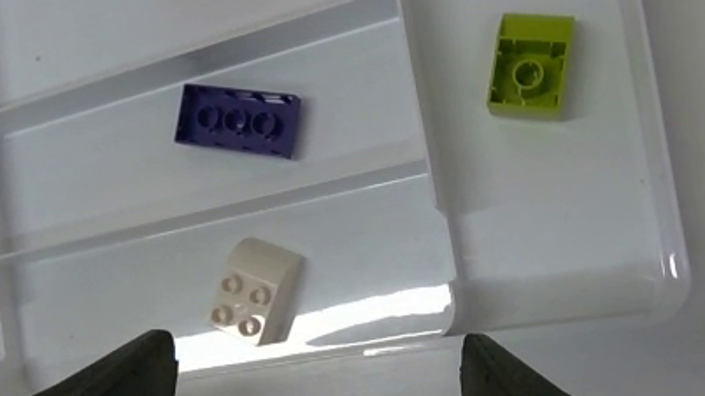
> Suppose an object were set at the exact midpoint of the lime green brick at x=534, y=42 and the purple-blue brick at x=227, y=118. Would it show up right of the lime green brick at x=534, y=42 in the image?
no
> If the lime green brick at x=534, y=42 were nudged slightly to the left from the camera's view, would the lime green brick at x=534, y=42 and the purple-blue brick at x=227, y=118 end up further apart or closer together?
closer together
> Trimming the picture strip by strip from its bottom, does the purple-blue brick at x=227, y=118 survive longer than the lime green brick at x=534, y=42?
no
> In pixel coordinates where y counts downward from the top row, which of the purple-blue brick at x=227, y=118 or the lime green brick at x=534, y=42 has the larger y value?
the purple-blue brick
